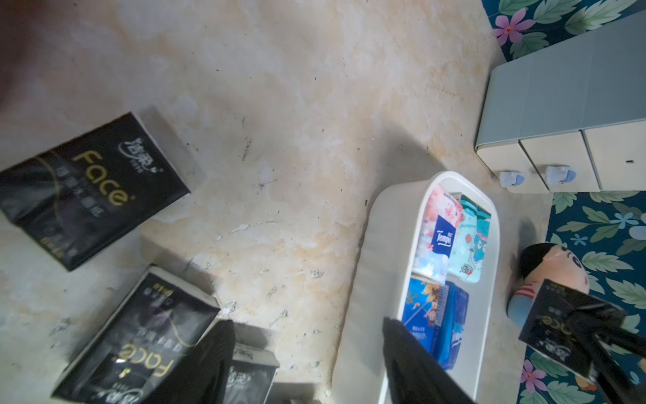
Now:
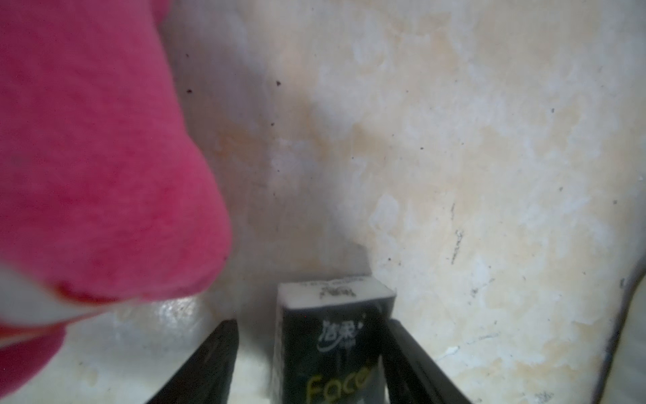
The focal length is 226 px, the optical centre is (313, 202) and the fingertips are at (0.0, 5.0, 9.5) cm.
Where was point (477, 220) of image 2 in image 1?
[262, 134]
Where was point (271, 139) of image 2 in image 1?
[72, 16]
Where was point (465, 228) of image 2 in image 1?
[253, 137]
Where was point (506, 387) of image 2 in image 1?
[288, 263]
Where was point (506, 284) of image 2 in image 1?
[286, 185]
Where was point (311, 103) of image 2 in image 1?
[117, 5]
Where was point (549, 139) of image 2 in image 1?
[313, 96]
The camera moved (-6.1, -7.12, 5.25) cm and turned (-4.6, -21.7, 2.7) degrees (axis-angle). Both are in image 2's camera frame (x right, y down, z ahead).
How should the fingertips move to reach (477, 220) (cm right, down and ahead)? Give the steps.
Match in image 1: (262, 134)
Lens distortion: small
With the camera's turn undone = (262, 134) rotated by (4.6, 21.7, -2.7) degrees = (345, 115)
Parallax in x = 345 - 477 = -132 px
Pixels from centre = 345 - 313 = 32 px
Depth = (focal length * move right - pixels from centre * move ahead) / parallax = (226 * (-6.1) - 32 * 5.25) / (-132) = (-1378.6 - 168) / (-132) = -1546.6 / (-132) = 11.7 cm
Right of the camera = (x - centre x) * depth / focal length = (477 - 313) * 11.7 / 226 = 8.5 cm
Down from the camera = (y - centre y) * depth / focal length = (220 - 202) * 11.7 / 226 = 0.9 cm
From the fingertips = (right, down, depth) - fingertips = (8.5, 0.9, 11.7) - (0.0, 5.0, 9.5) = (8.5, -4.1, 2.2) cm
Between the fingers? no
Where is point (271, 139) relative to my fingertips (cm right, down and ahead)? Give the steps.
Match in image 1: (72, 16)
Lens distortion: small, but non-square pixels can throw off triangulation
Depth: about 9.4 cm
Right of the camera = (x - centre x) * depth / focal length = (271 - 313) * 9.4 / 226 = -1.7 cm
Down from the camera = (y - centre y) * depth / focal length = (139 - 202) * 9.4 / 226 = -2.6 cm
From the fingertips = (right, down, depth) - fingertips = (-1.7, -2.6, 9.4) - (0.0, 5.0, 9.5) = (-1.7, -7.6, -0.1) cm
Between the fingers? no
